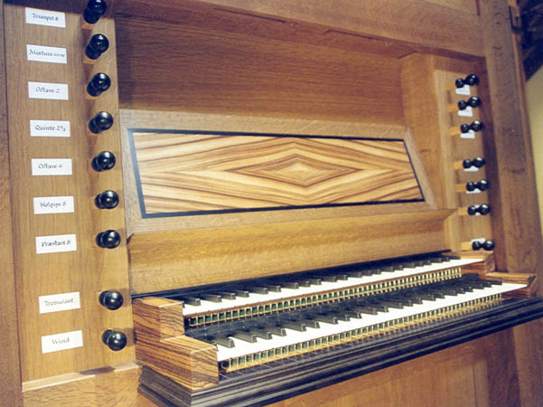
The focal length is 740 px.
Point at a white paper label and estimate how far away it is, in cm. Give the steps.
Position in the image: (61, 341)
Edge pixels: (42, 345), (82, 337)
Apparent size = √((82 − 42)² + (345 − 337)²) = 41 px
Actual size ≈ 6.8 cm
Distance from the camera = focal length × actual size / apparent size = 740 × 6.8 / 41 = 122.7 cm
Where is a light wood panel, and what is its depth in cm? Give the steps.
Position in the image: (265, 173)
Edge pixels: (135, 170), (414, 173)
Apparent size = √((414 − 135)² + (173 − 170)²) = 279 px
Actual size ≈ 55.0 cm
Distance from the camera = focal length × actual size / apparent size = 740 × 55.0 / 279 = 145.9 cm
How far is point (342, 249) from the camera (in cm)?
154.5
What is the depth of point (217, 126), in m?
1.453
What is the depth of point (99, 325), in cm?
124.0
